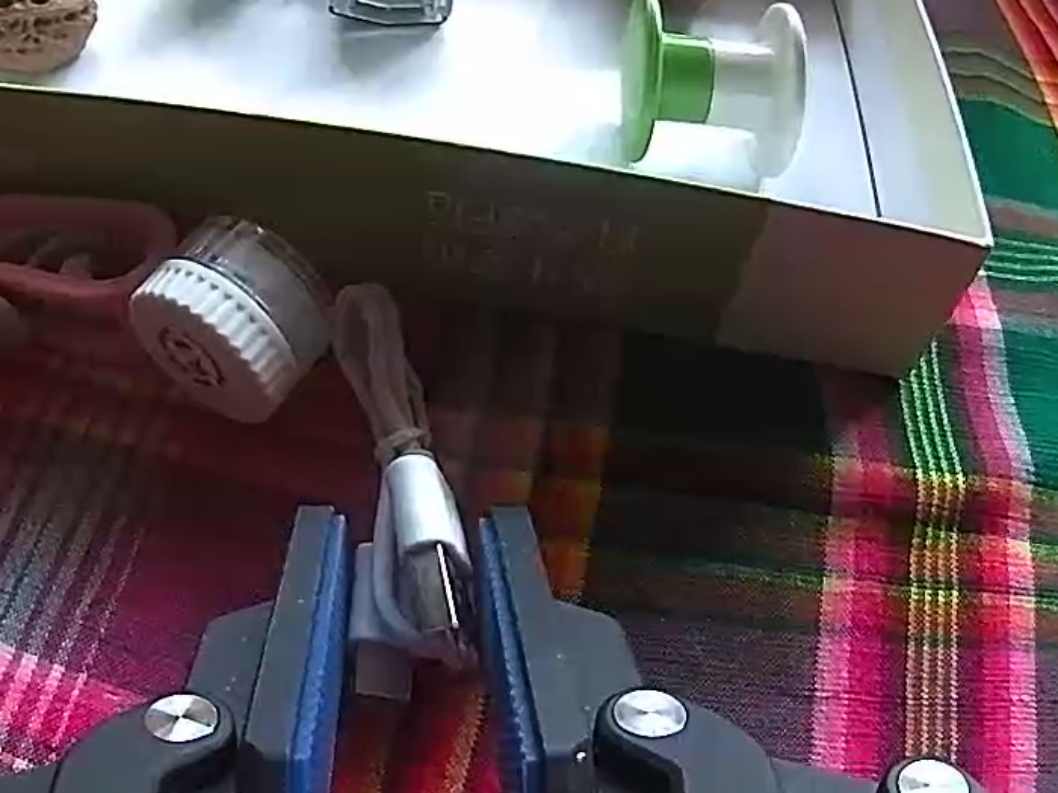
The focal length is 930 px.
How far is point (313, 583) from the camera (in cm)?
10.0
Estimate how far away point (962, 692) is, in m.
0.111
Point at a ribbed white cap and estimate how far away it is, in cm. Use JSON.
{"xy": [227, 320], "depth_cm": 12.4}
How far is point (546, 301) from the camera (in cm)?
15.1
